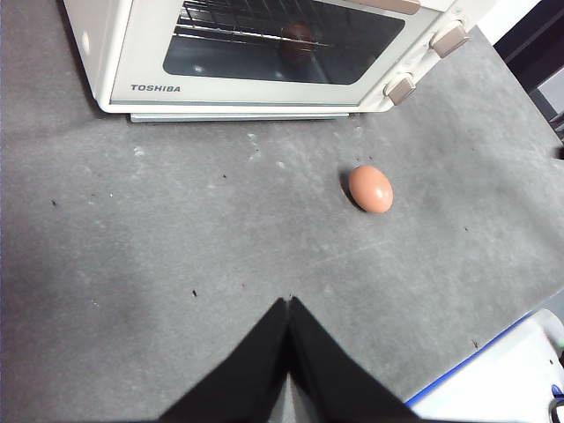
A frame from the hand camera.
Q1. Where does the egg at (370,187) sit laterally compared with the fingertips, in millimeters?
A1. right 91

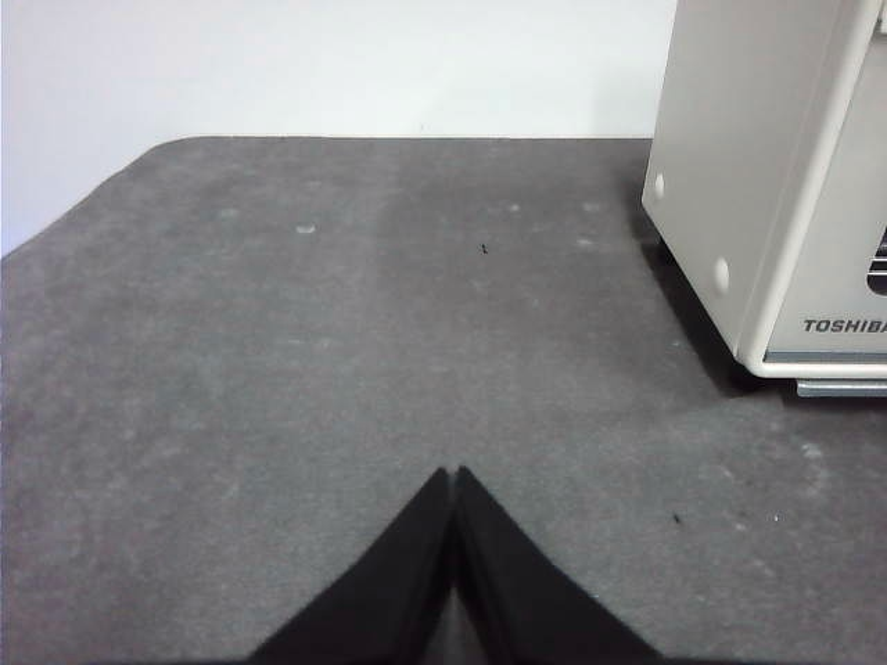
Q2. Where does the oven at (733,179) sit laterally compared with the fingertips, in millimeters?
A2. right 136

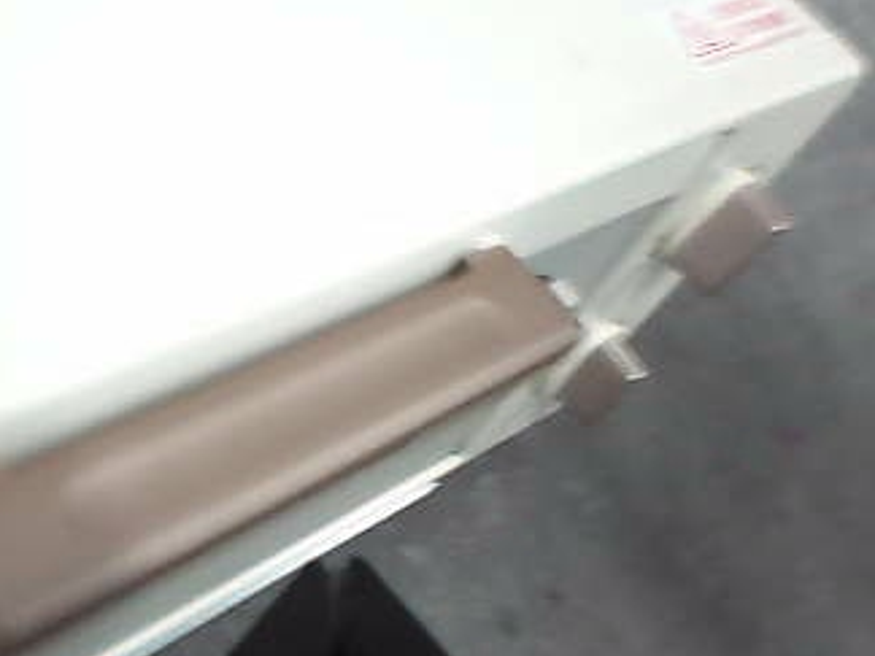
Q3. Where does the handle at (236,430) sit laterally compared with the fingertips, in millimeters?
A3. left 18

